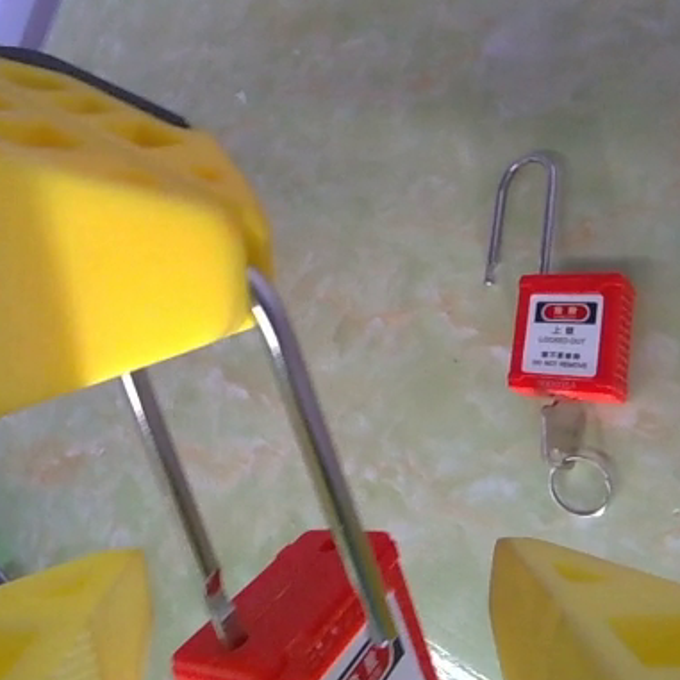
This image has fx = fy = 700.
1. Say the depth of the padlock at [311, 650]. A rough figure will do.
4 in
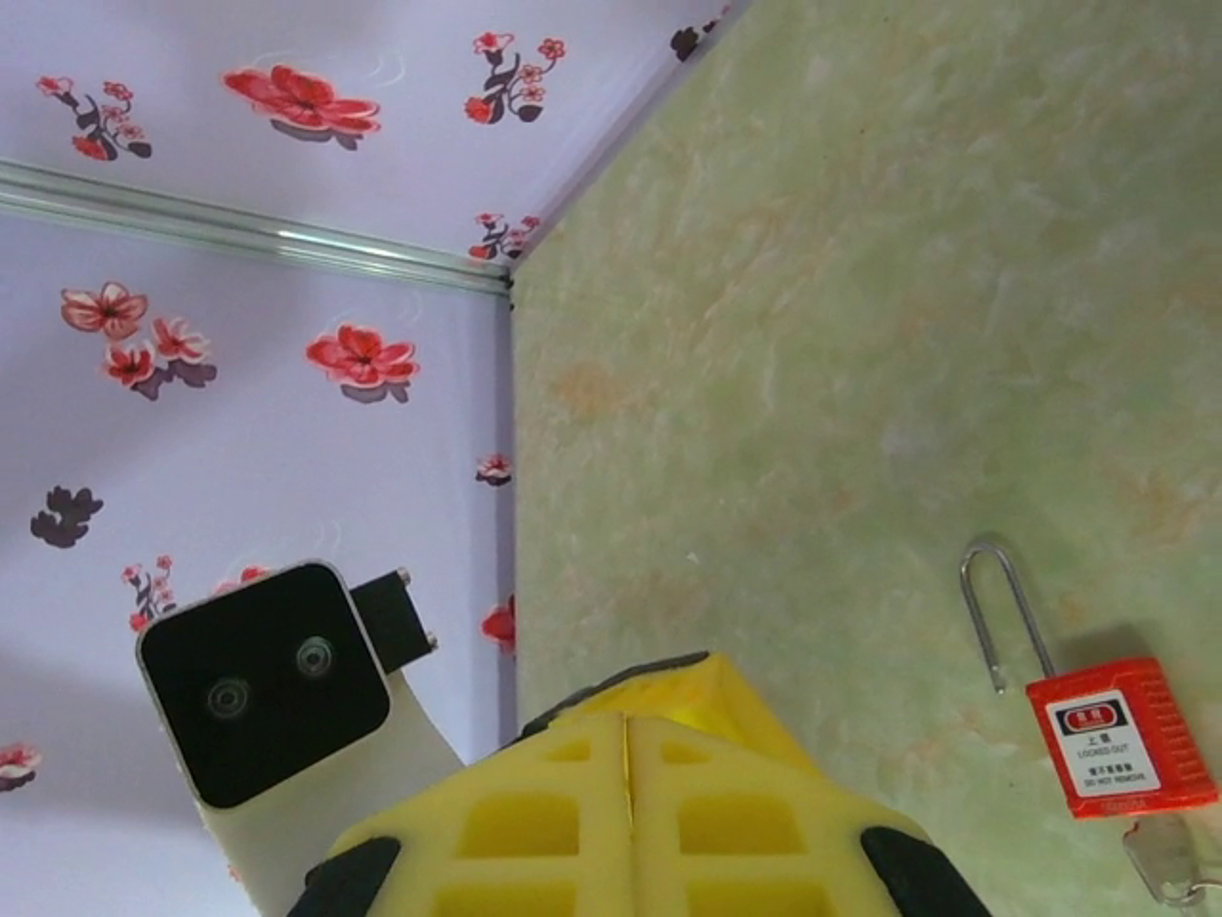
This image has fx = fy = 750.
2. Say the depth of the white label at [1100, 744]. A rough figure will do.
10 in
